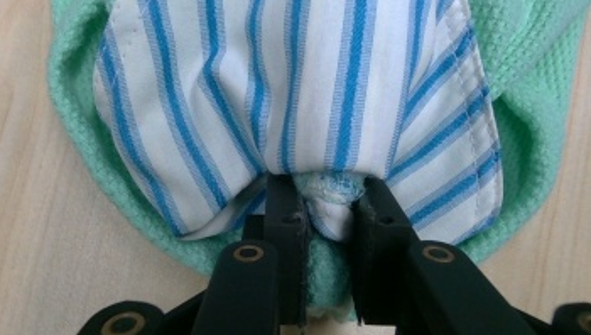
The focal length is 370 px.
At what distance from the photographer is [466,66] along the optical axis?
8.7 centimetres

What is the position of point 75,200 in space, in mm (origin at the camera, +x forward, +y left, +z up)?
(107, 66, -10)

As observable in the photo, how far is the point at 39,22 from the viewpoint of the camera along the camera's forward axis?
0.11 m

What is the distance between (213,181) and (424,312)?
5.3 cm

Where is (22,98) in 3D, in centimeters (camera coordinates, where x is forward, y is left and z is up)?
(11.0, 8.3, 2.1)

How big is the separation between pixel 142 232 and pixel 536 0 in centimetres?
12.1

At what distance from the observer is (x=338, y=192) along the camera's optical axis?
8.5 cm

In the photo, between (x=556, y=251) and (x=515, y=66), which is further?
(x=556, y=251)

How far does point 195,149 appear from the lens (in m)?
0.09

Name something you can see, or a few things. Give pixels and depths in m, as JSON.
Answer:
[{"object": "green cloth", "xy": [556, 21], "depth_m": 0.093}, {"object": "striped cloth", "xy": [294, 71], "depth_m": 0.078}]

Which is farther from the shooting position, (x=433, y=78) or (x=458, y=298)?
(x=433, y=78)

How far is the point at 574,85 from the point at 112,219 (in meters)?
0.16

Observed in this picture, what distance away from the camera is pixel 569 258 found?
0.399 feet

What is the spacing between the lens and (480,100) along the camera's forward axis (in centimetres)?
8.7

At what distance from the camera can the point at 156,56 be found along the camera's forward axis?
82 millimetres

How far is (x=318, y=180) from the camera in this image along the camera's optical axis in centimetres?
8.5

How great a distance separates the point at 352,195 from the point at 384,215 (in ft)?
0.04

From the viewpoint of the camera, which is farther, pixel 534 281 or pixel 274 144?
pixel 534 281
